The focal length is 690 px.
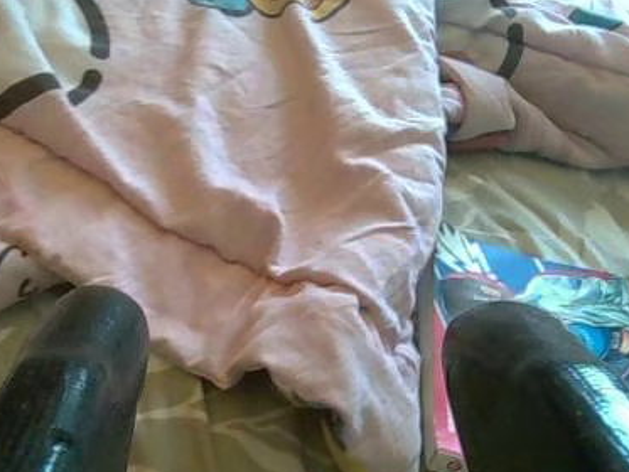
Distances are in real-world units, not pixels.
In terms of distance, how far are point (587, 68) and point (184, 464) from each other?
381 millimetres

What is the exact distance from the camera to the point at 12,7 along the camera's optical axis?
355 mm

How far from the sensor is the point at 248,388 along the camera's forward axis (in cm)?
28.3

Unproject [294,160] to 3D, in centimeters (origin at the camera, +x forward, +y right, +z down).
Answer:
(33.8, -1.2, -3.6)

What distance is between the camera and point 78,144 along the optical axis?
0.313 m

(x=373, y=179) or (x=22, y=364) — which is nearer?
(x=22, y=364)

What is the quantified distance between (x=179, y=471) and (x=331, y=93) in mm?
206

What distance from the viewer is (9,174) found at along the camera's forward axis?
29.9cm

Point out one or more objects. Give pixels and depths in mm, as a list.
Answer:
- pink quilt (213,193): 315 mm

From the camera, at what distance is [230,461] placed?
273mm

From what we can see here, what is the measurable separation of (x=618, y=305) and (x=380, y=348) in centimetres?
18.4

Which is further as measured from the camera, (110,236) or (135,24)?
(135,24)

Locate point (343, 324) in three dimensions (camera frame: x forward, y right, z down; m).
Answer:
(0.271, 0.010, 0.036)

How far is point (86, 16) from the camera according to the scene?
384 millimetres

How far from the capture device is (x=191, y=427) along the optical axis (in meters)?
0.274

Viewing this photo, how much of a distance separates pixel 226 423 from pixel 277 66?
0.657 ft

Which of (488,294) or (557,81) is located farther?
(557,81)

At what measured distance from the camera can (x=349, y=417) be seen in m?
0.254
